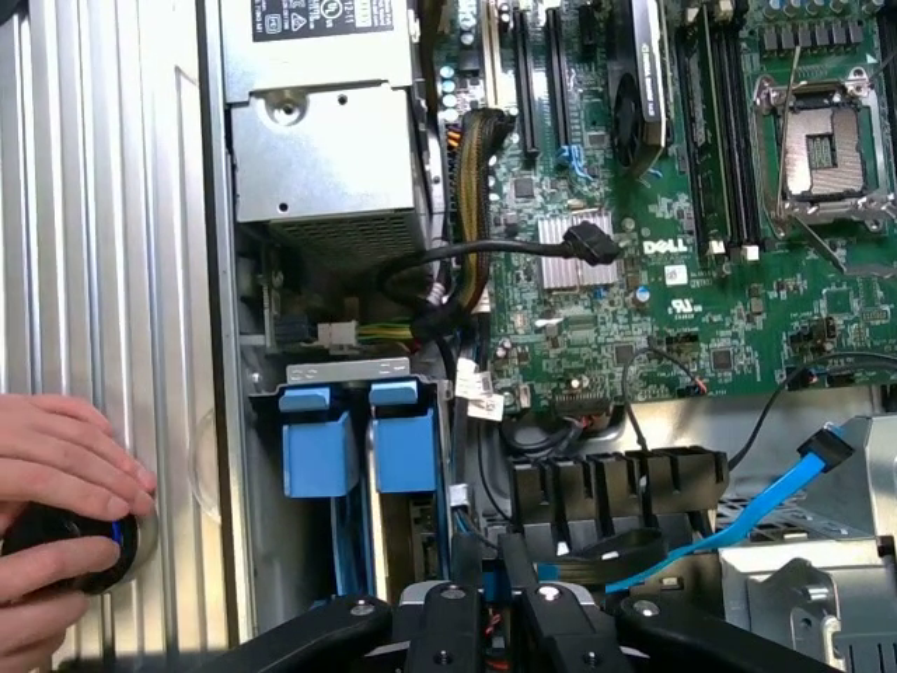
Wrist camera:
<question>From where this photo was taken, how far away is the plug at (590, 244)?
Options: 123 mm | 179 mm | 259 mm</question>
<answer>259 mm</answer>
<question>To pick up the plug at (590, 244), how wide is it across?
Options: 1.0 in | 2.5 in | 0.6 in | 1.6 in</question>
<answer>1.0 in</answer>
